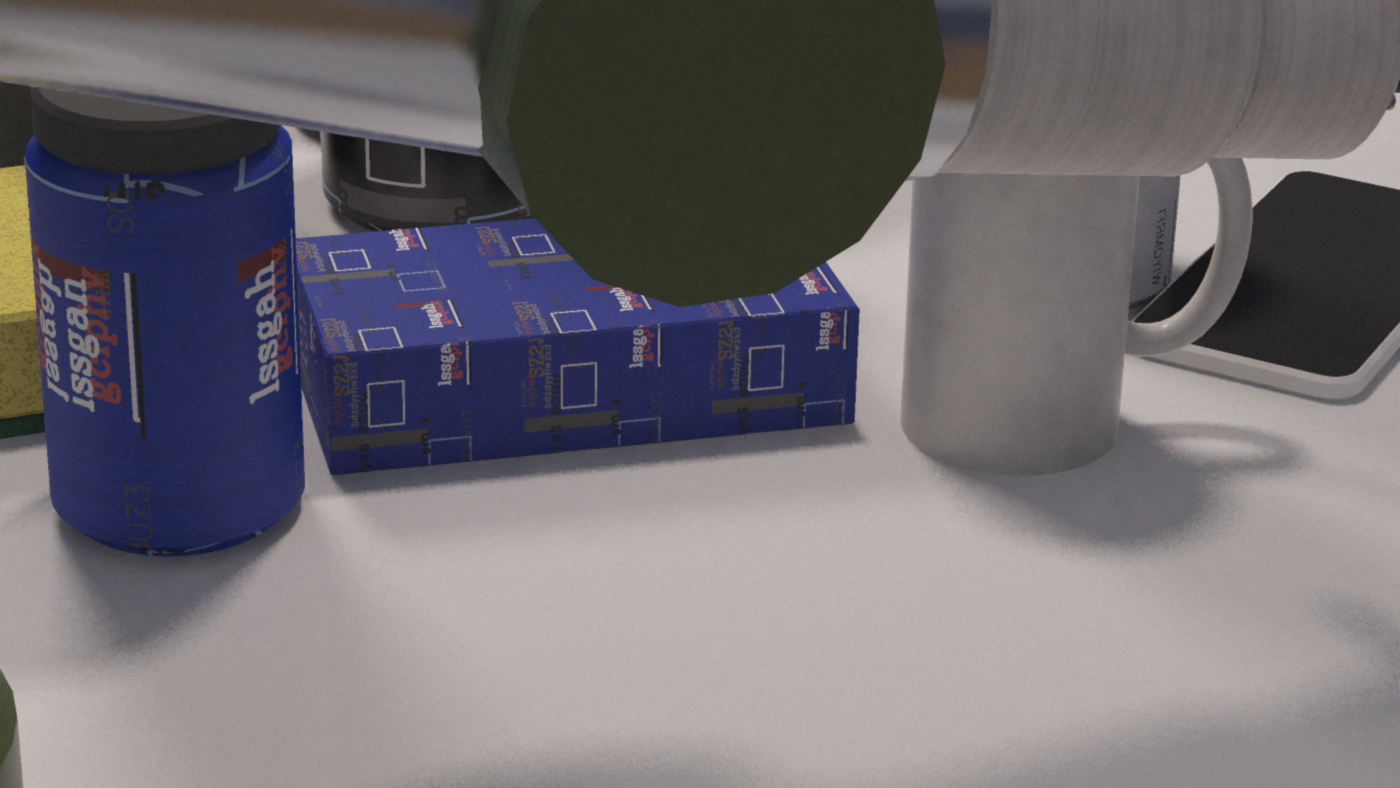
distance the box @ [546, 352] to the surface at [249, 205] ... 4.7 inches
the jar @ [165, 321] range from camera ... 34.7 inches
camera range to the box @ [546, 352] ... 38.0 inches
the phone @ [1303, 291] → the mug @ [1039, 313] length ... 6.3 inches
